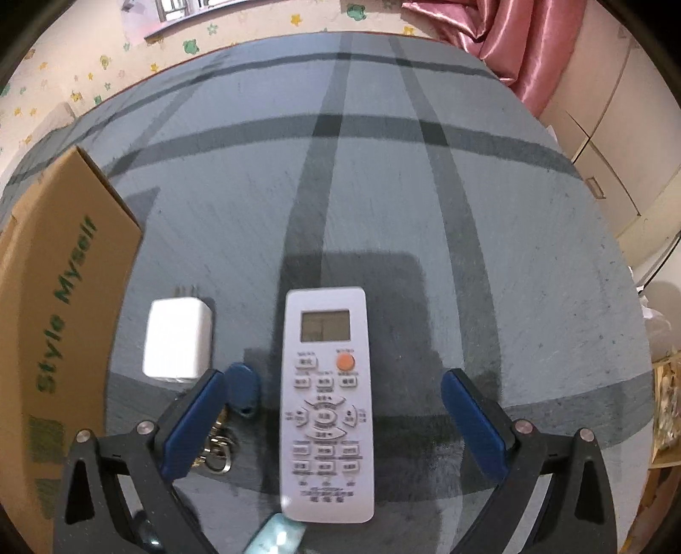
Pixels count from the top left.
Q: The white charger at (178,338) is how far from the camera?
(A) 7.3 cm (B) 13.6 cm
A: B
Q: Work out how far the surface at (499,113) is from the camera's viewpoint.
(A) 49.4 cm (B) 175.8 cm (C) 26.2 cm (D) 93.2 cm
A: C
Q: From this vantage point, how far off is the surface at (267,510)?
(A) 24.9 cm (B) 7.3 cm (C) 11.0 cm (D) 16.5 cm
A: C
